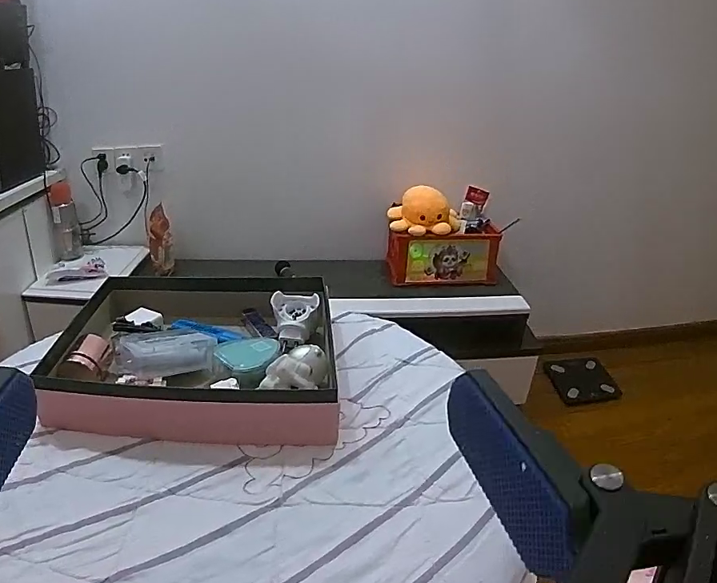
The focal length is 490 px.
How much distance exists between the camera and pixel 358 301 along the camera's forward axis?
1.371 metres

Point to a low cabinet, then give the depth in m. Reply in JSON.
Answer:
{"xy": [416, 307], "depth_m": 1.353}

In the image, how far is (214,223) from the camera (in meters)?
1.555

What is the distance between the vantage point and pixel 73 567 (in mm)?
262

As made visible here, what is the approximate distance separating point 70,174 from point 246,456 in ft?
4.765

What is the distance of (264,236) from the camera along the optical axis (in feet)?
5.217

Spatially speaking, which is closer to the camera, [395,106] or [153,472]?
[153,472]

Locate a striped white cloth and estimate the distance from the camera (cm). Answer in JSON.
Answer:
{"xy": [232, 550], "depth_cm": 30.8}

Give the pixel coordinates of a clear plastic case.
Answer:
(164, 351)

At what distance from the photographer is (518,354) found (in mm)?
1406

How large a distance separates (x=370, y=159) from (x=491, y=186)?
425 millimetres

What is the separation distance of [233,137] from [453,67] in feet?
2.428

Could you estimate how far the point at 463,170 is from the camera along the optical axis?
1.571 m

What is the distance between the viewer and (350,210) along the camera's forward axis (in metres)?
1.585

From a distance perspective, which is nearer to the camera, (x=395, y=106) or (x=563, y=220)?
(x=395, y=106)

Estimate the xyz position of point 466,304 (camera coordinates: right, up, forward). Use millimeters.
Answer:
(305, -41, 1373)

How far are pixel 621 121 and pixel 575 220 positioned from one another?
15.97 inches

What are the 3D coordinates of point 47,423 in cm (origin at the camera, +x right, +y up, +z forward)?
(-28.2, -13.4, 38.7)

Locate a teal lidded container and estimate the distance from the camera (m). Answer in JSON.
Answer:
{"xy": [246, 355], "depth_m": 0.477}

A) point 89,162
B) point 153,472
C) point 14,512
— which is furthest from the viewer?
point 89,162

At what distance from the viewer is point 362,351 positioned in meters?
0.559
